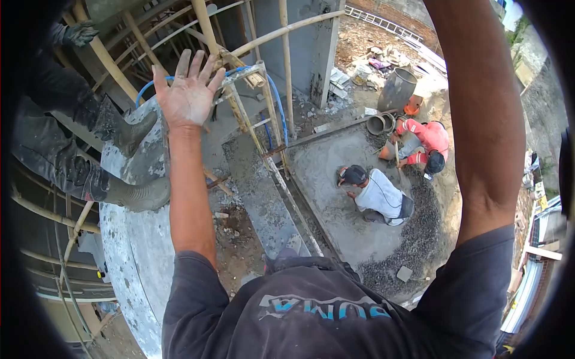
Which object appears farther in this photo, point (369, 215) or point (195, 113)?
point (369, 215)

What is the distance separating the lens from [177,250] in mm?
268

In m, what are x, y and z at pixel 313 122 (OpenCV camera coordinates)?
(0.341, -0.839, 2.858)

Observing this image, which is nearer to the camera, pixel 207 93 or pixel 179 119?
pixel 179 119

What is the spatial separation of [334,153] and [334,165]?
0.196m

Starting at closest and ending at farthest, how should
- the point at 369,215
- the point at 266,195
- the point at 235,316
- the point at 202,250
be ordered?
the point at 235,316, the point at 202,250, the point at 266,195, the point at 369,215

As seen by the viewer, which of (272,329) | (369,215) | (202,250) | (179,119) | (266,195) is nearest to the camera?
(272,329)

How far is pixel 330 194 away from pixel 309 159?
21.07 inches

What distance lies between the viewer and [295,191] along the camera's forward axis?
2366mm

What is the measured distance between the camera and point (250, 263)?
7.042ft

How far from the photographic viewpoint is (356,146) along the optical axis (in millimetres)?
2396

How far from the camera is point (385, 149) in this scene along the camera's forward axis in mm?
2107

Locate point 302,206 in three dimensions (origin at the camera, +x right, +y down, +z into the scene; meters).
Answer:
(0.133, 0.400, 2.289)

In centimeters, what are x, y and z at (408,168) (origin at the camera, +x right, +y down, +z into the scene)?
(157.0, -8.3, 211.4)

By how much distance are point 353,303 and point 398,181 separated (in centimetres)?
227.3

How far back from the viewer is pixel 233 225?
231.6 cm

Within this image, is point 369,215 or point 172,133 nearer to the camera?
point 172,133

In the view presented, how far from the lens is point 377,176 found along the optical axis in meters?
1.499

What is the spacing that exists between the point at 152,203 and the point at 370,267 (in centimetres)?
217.6

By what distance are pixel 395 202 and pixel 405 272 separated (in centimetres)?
107.5

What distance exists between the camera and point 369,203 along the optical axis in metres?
1.485

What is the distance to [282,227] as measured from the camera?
139.1cm

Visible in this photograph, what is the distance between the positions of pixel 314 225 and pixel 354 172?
1.046m
